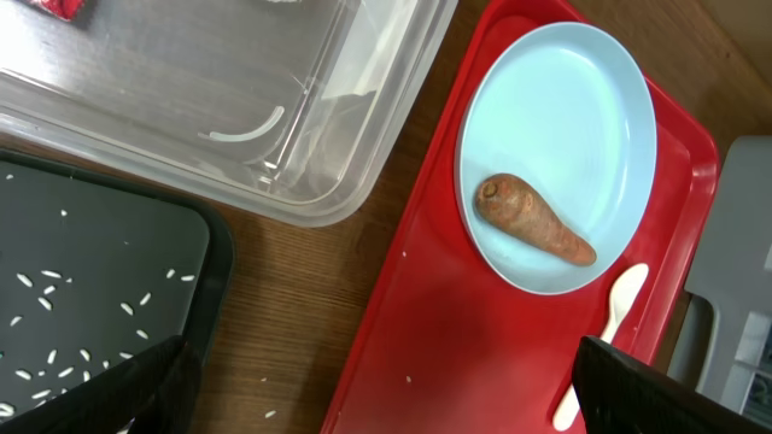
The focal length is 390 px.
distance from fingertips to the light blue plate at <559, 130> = 24.9 cm.
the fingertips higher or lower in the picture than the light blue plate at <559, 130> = Lower.
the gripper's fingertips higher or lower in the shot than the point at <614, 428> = Higher.
